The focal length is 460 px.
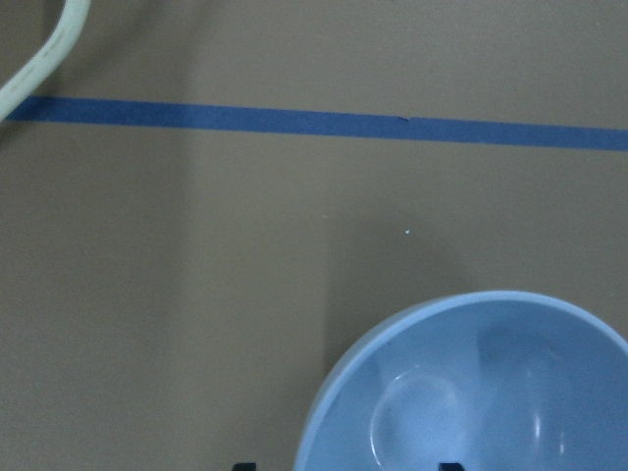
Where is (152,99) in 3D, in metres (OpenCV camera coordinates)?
(-0.064, -0.055, 0.182)

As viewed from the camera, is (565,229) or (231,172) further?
(565,229)

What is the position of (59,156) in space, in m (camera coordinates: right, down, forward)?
(-0.100, -0.032, 0.178)

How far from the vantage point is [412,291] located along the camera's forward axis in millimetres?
200

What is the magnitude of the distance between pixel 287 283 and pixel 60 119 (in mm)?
111

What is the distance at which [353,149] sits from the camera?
0.194 metres

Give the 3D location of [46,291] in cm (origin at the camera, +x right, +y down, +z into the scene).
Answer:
(-10.5, 2.1, 17.9)

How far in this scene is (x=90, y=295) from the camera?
181 millimetres

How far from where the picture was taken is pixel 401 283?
0.654 ft

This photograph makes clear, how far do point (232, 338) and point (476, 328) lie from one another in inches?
3.95

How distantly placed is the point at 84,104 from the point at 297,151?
0.085 metres

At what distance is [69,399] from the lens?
7.14 inches

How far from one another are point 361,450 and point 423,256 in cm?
8.5

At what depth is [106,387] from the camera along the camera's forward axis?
0.183 m

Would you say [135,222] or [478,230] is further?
[478,230]

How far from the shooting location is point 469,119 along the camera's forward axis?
20.2 centimetres

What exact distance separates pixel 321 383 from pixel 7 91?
0.162 meters

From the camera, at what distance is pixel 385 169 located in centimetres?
19.7

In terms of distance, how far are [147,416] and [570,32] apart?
0.251 m

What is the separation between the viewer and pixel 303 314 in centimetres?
19.3
